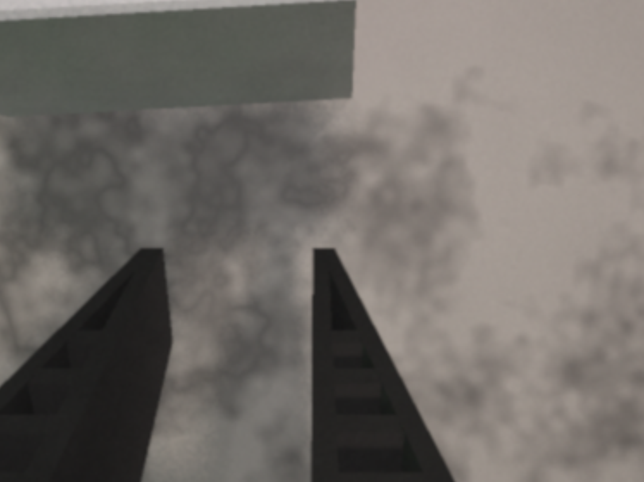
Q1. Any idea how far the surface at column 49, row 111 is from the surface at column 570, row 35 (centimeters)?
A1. 10.8 cm

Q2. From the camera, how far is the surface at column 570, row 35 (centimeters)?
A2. 14.5 cm

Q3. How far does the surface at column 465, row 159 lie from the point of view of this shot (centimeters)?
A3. 14.7 cm

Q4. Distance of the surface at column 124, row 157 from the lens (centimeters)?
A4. 15.0 cm

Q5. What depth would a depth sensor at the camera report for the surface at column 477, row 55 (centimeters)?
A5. 14.6 cm

